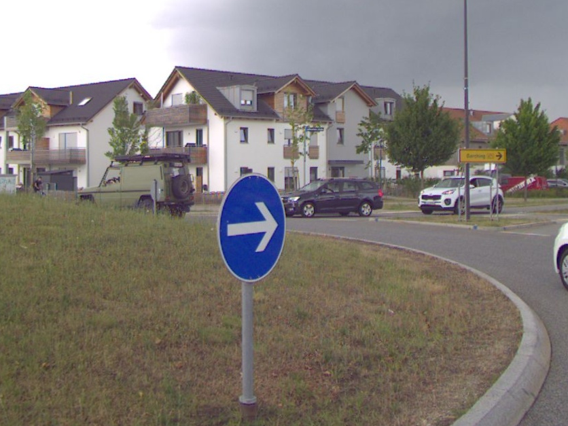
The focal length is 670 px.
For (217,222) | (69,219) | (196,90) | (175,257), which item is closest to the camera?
(217,222)

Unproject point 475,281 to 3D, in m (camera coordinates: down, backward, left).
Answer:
(0.79, -8.78, -2.30)

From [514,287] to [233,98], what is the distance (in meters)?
42.2

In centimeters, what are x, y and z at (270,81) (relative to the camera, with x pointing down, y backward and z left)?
(-986, -5208, 109)

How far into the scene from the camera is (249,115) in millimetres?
50640

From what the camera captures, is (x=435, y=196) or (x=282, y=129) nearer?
(x=435, y=196)

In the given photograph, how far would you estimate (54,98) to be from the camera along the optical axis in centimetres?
5677

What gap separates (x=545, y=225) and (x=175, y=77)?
120 ft

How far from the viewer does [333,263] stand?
29.6 ft

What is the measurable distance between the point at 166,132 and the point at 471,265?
4589cm

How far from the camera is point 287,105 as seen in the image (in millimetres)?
44109

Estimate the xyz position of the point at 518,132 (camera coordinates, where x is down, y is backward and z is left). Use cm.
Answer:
(-538, -4817, -1574)

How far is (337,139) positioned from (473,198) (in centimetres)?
2770

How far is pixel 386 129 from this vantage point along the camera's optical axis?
41086 millimetres

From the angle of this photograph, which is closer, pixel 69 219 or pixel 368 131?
pixel 69 219

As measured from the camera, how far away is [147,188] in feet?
64.2

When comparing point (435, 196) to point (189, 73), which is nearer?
point (435, 196)

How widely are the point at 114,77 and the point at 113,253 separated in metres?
54.4

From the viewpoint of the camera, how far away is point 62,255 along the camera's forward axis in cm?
644

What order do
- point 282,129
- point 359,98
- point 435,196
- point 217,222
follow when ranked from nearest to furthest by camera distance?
point 217,222, point 435,196, point 282,129, point 359,98

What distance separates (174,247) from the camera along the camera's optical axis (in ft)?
26.1

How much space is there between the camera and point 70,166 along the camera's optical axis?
180ft

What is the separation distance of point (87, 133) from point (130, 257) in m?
49.8
